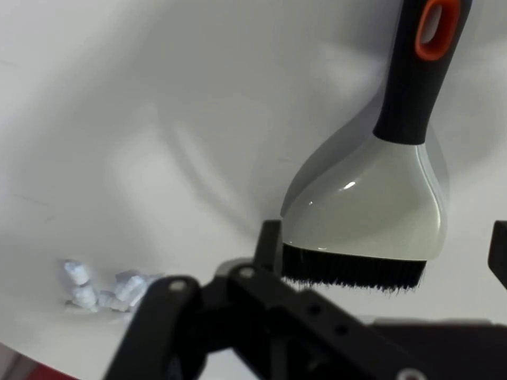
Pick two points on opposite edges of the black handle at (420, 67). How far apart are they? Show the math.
Actual span: about 3.3 cm
Edge pixels: (391, 59), (444, 75)
Apparent span = sqrt((444 - 391)^2 + (75 - 59)^2) = 55 px
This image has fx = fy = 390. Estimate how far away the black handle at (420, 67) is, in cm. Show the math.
Distance = focal length * actual span / apparent span = 390 * 3.3 / 55 = 23.4 cm
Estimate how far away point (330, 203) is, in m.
0.298
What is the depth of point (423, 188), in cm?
28.2
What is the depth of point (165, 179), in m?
0.322
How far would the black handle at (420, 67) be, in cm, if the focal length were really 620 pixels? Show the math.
Distance = focal length * actual span / apparent span = 620 * 3.3 / 55 = 37.2 cm
